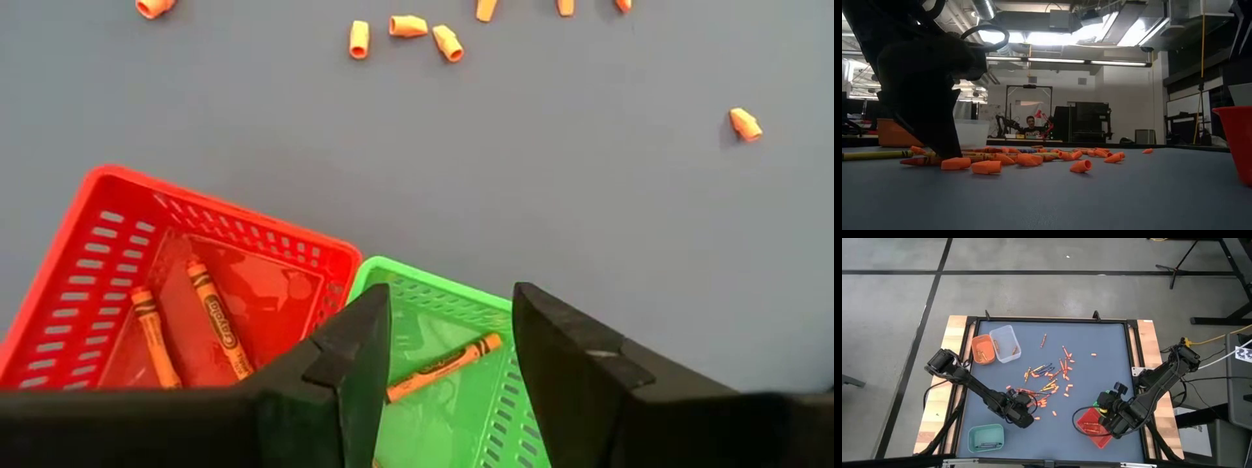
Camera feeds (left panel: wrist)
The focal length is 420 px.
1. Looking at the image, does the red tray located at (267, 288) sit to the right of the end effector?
Nope
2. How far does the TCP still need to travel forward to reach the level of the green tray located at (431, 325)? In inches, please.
4.2
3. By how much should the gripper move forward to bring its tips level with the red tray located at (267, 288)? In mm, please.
103
